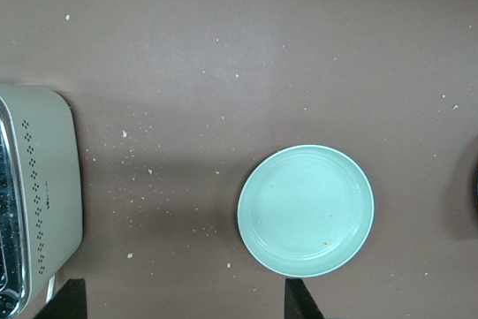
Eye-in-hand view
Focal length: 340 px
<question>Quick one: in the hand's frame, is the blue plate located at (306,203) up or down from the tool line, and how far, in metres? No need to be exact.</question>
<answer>down: 0.04 metres</answer>
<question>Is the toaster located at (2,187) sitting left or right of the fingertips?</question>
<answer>left</answer>
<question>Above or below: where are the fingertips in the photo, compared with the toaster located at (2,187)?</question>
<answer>below</answer>
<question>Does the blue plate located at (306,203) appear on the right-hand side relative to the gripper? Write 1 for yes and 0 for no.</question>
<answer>1</answer>
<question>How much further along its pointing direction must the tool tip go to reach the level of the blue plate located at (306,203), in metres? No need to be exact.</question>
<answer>0.34 metres</answer>
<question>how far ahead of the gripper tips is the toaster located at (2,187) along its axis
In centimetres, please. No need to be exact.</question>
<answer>15 centimetres</answer>
